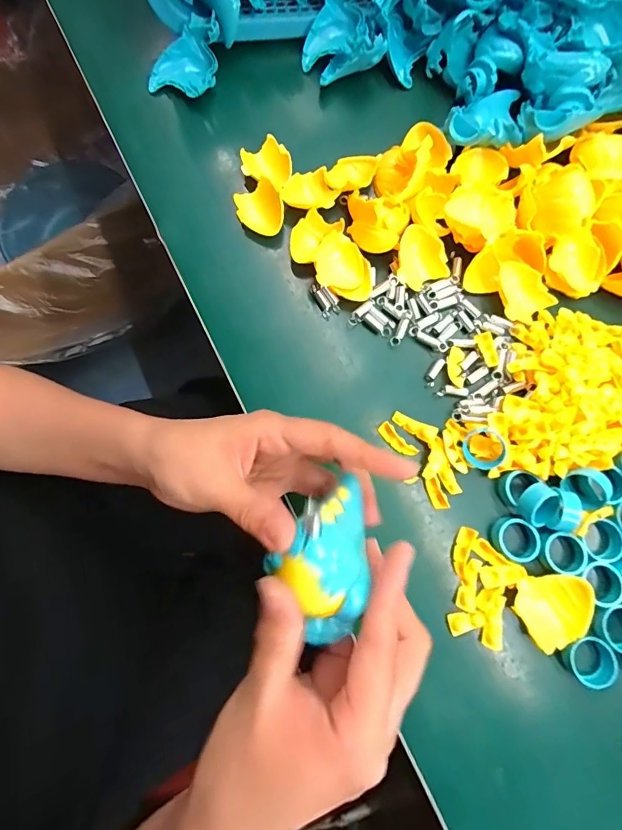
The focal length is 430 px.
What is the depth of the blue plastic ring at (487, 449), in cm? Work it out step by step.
Opposite edges: (461, 449), (507, 449)
Real size ~ 3.0 cm
Size in the image = 507 - 461 = 46 px
Distance = focal length * real size / size in the image = 430 * 3.0 / 46 = 28.0 cm
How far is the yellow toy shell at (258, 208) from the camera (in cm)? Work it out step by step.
Opposite edges: (245, 192), (272, 237)
Real size ~ 4.2 cm
Size in the image = sqrt((272 - 245)**2 + (237 - 192)**2) = 52 px
Distance = focal length * real size / size in the image = 430 * 4.2 / 52 = 34.7 cm
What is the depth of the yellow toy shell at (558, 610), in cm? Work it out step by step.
Opposite edges: (512, 607), (595, 607)
Real size ~ 5.0 cm
Size in the image = 595 - 512 = 83 px
Distance = focal length * real size / size in the image = 430 * 5.0 / 83 = 25.9 cm
